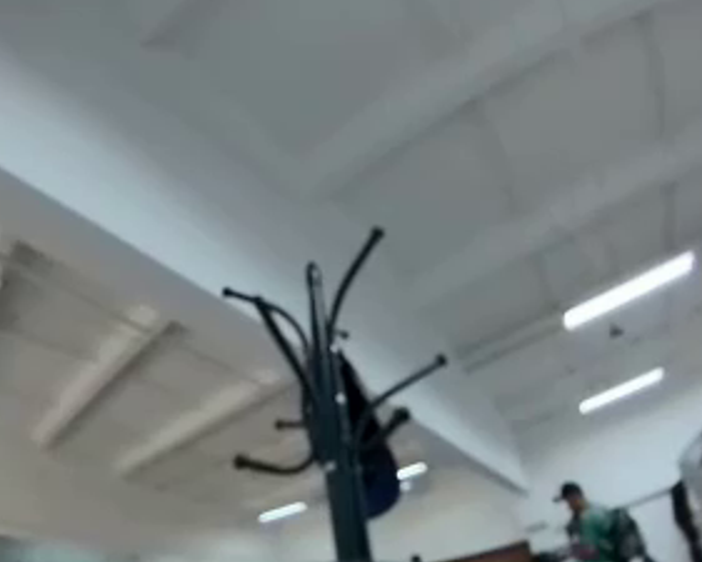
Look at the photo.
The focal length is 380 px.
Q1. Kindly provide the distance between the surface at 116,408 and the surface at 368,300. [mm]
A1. 3569

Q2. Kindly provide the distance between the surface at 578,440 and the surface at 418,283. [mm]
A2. 3832

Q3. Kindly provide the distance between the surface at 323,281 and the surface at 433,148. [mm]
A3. 1351

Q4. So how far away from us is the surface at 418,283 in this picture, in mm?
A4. 3611

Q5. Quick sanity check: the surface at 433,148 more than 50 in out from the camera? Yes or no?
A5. Yes

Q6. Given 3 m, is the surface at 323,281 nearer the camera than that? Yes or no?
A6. Yes

